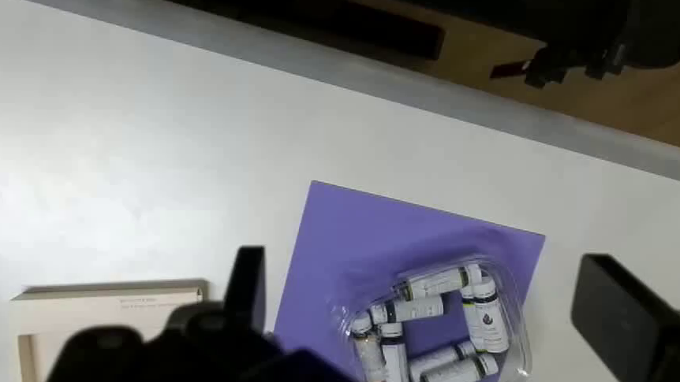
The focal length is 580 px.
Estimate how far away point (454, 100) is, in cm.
59.7
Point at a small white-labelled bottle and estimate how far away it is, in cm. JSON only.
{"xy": [488, 328], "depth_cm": 58.8}
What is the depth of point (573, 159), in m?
0.610
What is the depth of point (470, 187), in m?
0.604
